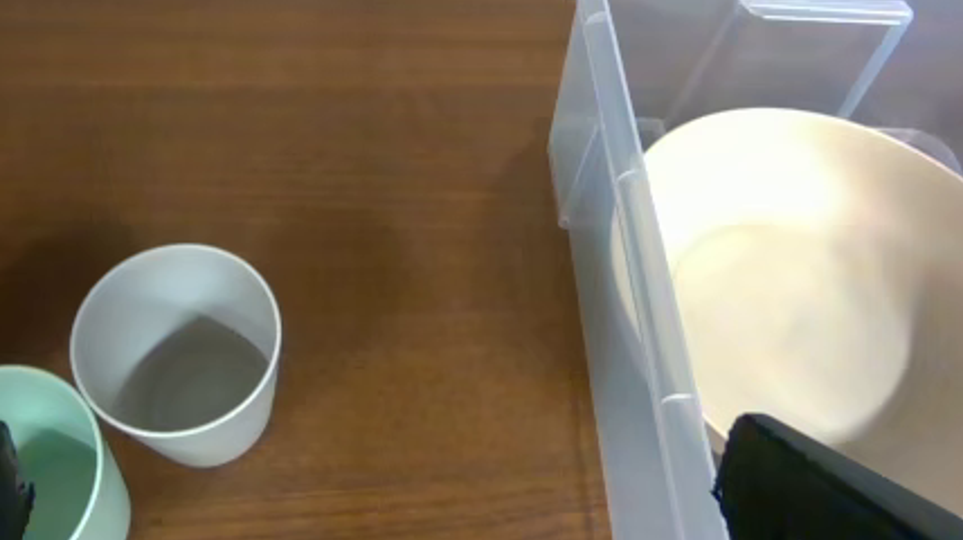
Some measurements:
Q1. lateral offset of the white bowl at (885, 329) from the gripper fingers?
A1. 9.4 in to the right

Q2. Is the fingertip distance to the pale green cup shorter than 5 in? Yes or no?
A2. no

Q3. In the direction the gripper is pointing, how far off is the white bowl?
A3. ~8.3 in

Q4. What is the projected distance from the fingertips to the container at (914, 32) along the approach direction?
A4. ~12.3 in

Q5. State the lateral offset of the container at (914, 32) with respect to the gripper tips.
A5. 11.1 in to the right

